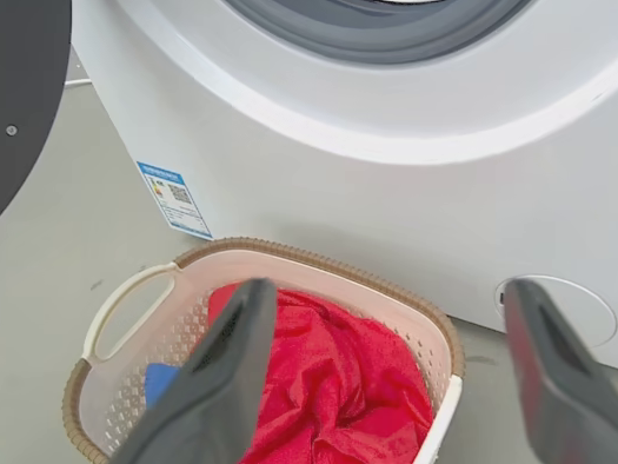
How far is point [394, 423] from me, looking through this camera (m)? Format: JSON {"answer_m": 0.505}
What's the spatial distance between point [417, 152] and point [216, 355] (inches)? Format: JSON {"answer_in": 15.9}
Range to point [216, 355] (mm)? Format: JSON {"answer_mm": 91}
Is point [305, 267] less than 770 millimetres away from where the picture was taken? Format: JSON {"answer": true}
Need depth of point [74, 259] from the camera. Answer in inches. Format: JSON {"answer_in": 32.5}
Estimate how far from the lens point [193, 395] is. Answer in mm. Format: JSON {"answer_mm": 83}
